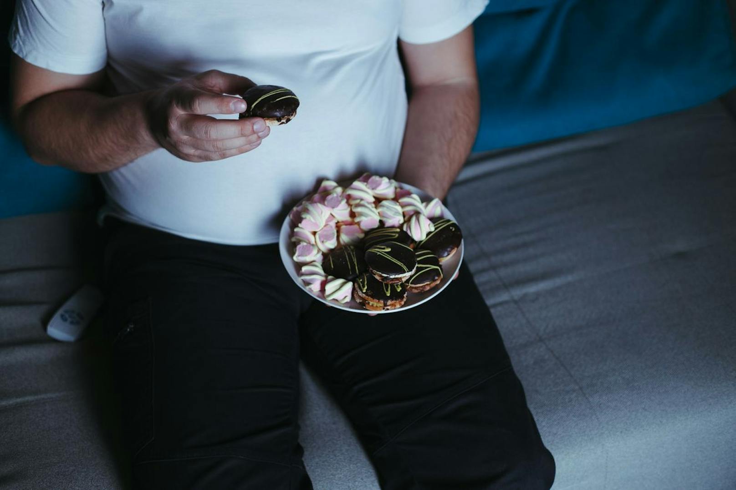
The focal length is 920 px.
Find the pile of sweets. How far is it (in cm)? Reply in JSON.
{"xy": [371, 241], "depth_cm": 111.2}
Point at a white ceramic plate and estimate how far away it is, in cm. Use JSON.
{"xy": [353, 305], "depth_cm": 108.5}
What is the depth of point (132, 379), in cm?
107.2
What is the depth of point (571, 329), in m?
1.262
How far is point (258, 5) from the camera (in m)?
1.087
